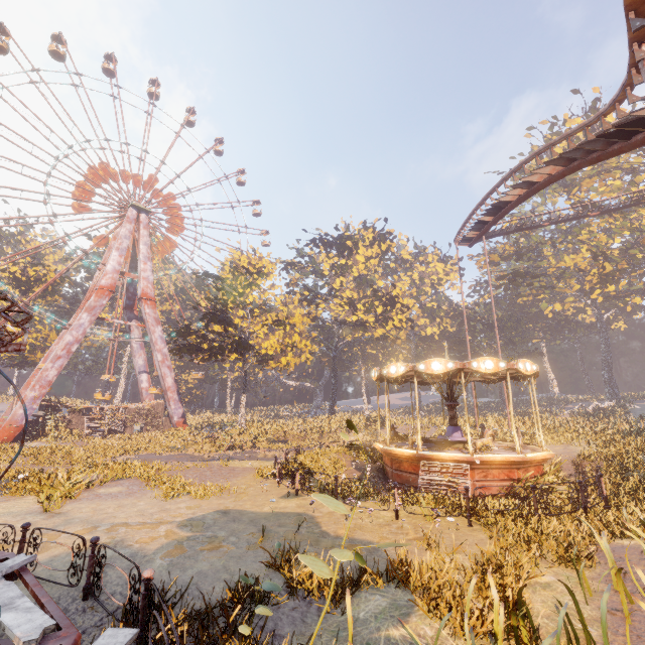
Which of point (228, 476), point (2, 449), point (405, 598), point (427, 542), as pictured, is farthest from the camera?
point (2, 449)

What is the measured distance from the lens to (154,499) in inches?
449

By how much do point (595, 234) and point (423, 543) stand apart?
4283 cm

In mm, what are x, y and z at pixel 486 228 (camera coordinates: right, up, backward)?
(10529, 6058, -20734)

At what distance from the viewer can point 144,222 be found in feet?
131

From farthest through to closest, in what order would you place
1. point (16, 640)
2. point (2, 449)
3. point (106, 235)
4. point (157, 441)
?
point (106, 235), point (157, 441), point (2, 449), point (16, 640)

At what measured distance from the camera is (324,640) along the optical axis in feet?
15.4

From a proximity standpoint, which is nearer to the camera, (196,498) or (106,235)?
(196,498)

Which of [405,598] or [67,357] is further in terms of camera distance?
[67,357]

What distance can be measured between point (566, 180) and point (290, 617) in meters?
58.3

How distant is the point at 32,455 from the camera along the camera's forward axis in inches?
792

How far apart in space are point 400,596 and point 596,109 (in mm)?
60406

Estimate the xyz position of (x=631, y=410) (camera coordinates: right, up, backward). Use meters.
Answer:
(37.98, -10.84, -39.66)

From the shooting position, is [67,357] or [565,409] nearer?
[67,357]

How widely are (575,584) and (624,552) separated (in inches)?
86.9

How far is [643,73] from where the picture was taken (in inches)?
230

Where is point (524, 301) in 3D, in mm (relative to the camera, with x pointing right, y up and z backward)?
(38162, 3902, -60906)

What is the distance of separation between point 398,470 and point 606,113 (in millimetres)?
13979

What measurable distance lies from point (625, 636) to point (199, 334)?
103 ft

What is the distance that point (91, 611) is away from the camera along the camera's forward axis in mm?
5242

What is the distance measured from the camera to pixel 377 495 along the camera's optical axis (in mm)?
12008

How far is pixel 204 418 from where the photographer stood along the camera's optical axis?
183ft

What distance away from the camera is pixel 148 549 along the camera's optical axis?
7492 mm
